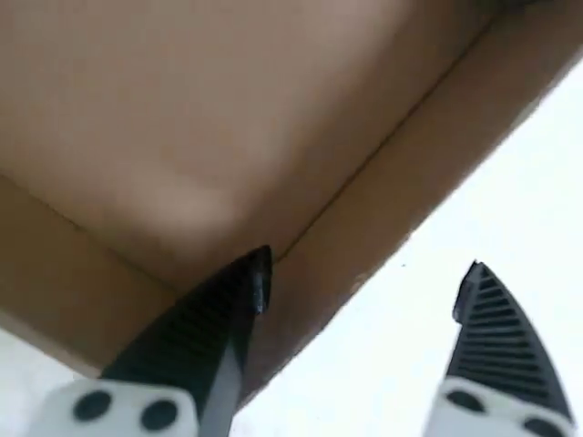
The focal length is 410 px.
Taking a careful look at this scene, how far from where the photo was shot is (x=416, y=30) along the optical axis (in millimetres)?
143

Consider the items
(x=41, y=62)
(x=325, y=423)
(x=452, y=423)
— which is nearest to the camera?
(x=452, y=423)

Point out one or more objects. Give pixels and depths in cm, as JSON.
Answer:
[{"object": "box wall", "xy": [363, 228], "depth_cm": 13.1}]

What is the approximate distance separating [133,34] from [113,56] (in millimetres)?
10

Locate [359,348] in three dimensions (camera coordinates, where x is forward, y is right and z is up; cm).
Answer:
(17.8, 2.7, -5.6)

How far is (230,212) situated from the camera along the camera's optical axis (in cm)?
15.8

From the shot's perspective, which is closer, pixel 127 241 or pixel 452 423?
pixel 452 423

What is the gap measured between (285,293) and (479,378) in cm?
7.5

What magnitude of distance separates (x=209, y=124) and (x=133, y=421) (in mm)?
103

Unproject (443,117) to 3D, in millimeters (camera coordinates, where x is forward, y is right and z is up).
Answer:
(133, 47, 33)

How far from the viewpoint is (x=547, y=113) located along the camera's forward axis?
0.532 ft

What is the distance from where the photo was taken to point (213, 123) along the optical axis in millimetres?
147

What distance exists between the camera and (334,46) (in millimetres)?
142

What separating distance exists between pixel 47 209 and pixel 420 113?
0.455 ft

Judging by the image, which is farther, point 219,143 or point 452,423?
point 219,143

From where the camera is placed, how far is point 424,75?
0.148 metres

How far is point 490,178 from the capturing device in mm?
166

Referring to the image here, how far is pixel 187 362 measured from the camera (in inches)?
3.46
